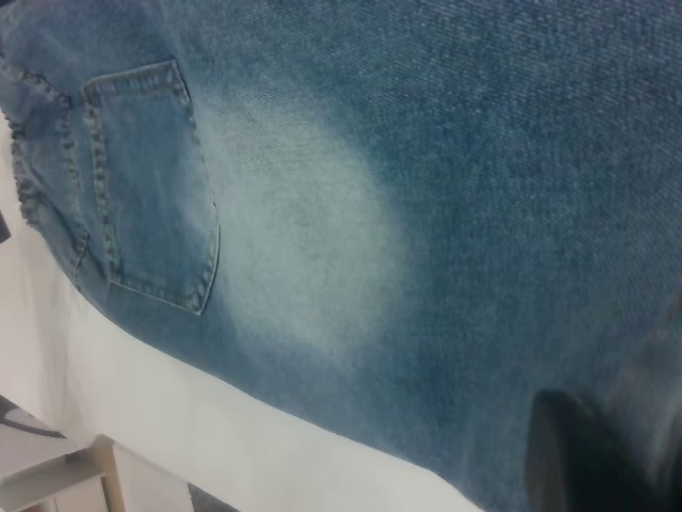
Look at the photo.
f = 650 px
Okay, the point at column 159, row 409 versus the point at column 579, row 180: which one's closer to the camera? -> the point at column 579, row 180
Give me the depth of the point at column 514, row 197. In cm, please. -> 19.4 centimetres
Give me the depth of the point at column 584, row 278. In cm, please. -> 18.5 centimetres
